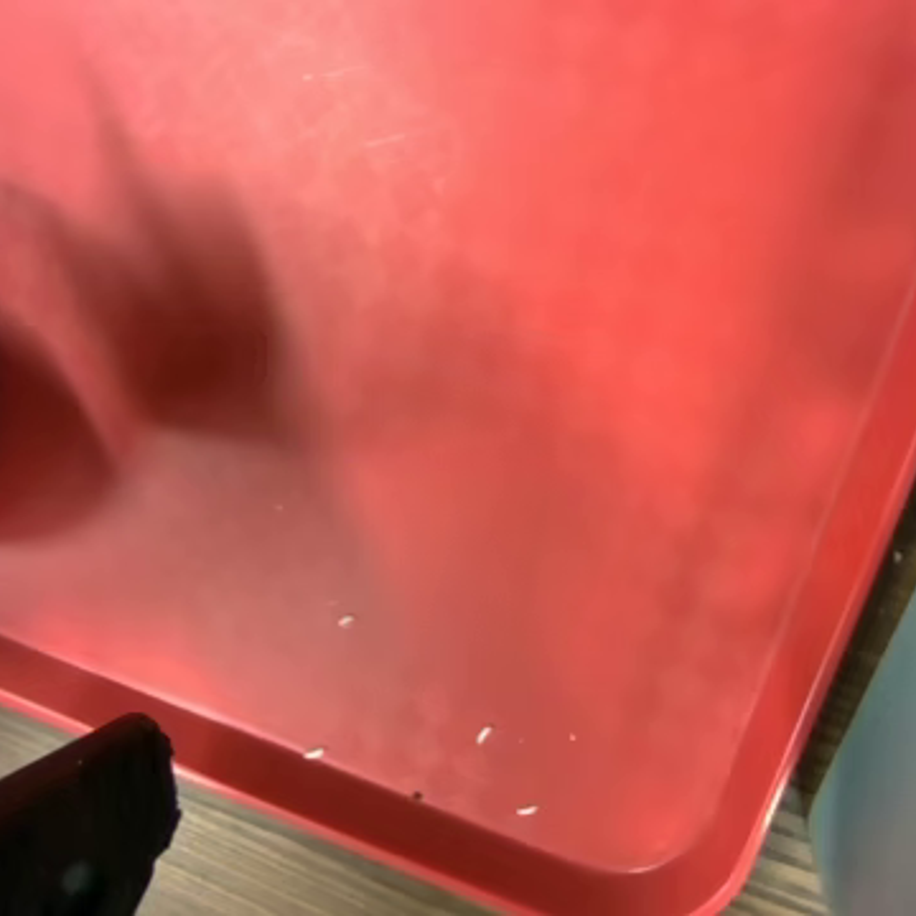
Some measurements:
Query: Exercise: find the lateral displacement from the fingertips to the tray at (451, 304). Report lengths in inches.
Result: 1.3 in to the left, more or less.
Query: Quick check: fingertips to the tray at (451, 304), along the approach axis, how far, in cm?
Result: The tray at (451, 304) is 16.2 cm ahead.
